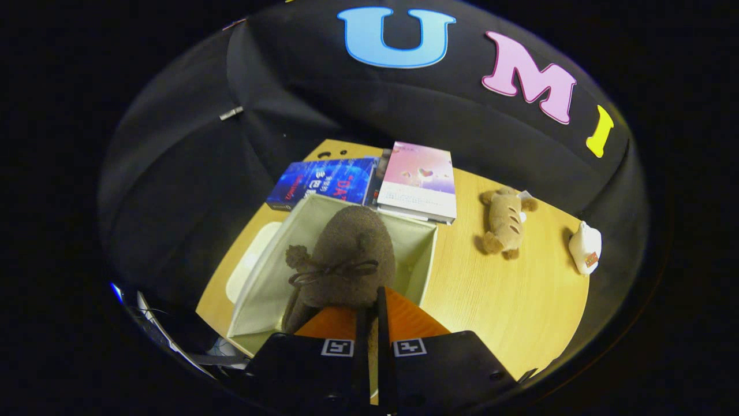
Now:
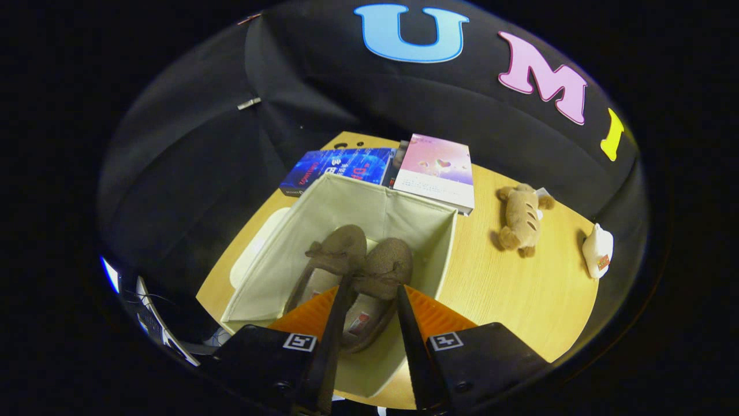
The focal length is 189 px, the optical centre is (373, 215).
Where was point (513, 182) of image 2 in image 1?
[496, 184]
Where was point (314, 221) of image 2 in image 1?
[302, 240]
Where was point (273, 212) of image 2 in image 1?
[262, 227]
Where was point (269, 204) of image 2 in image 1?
[257, 219]
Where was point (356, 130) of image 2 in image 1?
[339, 137]
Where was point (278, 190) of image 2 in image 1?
[265, 205]
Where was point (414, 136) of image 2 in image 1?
[396, 144]
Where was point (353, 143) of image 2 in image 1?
[336, 152]
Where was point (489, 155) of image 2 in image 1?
[472, 159]
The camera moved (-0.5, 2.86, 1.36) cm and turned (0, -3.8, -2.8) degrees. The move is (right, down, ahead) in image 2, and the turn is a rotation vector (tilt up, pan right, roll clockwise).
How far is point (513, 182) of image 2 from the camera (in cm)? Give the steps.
In image 1: (496, 184)
Lens distortion: too large to triangulate
Depth by eye ~ 48.4 cm
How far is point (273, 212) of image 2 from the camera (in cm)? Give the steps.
In image 1: (262, 227)
Lens distortion: too large to triangulate
Depth by eye ~ 42.5 cm
